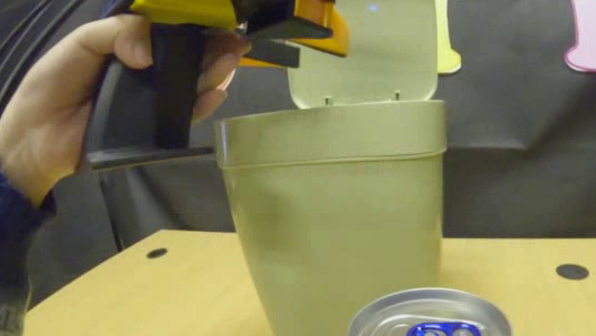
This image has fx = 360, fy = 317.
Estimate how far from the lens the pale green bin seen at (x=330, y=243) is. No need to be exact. approx. 0.29 metres
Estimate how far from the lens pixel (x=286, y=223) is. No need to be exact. approx. 0.30 metres
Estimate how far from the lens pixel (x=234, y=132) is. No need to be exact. approx. 0.30 metres
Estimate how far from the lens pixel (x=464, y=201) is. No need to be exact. approx. 0.64 metres
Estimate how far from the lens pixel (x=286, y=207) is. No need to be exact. approx. 0.29 metres
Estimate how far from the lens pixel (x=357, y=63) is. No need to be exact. approx. 0.43 metres
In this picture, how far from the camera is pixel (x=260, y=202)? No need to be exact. approx. 0.30 metres
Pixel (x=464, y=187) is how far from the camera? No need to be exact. approx. 0.63 metres
